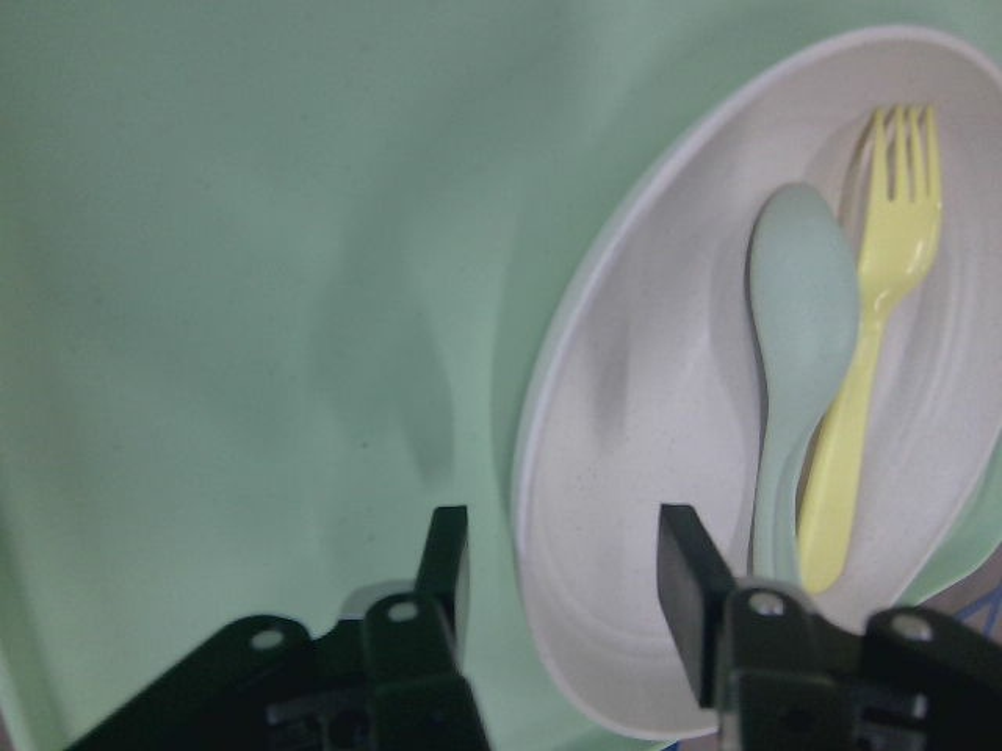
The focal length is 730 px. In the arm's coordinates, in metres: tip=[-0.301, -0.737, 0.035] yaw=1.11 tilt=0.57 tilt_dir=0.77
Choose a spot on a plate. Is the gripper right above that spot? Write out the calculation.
Plate: pixel (642, 418)
Going straight down, the gripper lands at: (516, 505)
Offset right in the image ≈ 0.045 m
Offset up in the image ≈ 0.008 m
Image right, in the arm's axes = (cos(yaw), sin(yaw)) = (cos(1.11), sin(1.11)) = (0.445, 0.896)
Image up, in the arm's axes = (-sin(yaw), cos(yaw)) = (-0.896, 0.445)
Move = offset right × image right + offset up × image up = 0.045 × (0.445, 0.896) + 0.008 × (-0.896, 0.445) = (0.013, 0.044) m
New position = tip + move = (-0.301, -0.737) + (0.013, 0.044) = (-0.288, -0.693) m
Distance to move = √(0.013² + 0.044²) = 0.046 m
Lined up (within 0.02 m)? 0.046 ≥ 0.02, so no
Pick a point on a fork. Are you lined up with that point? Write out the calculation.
Fork: pixel (899, 249)
Going straight down, the gripper lands at: (516, 505)
Offset right in the image ≈ 0.115 m
Offset up in the image ≈ 0.050 m
Image right, in the arm's axes = (cos(yaw), sin(yaw)) = (cos(1.11), sin(1.11)) = (0.445, 0.896)
Image up, in the arm's axes = (-sin(yaw), cos(yaw)) = (-0.896, 0.445)
Move = offset right × image right + offset up × image up = 0.115 × (0.445, 0.896) + 0.050 × (-0.896, 0.445) = (0.006, 0.125) m
New position = tip + move = (-0.301, -0.737) + (0.006, 0.125) = (-0.295, -0.612) m
Distance to move = √(0.006² + 0.125²) = 0.125 m
Lined up (within 0.02 m)? 0.125 ≥ 0.02, so no
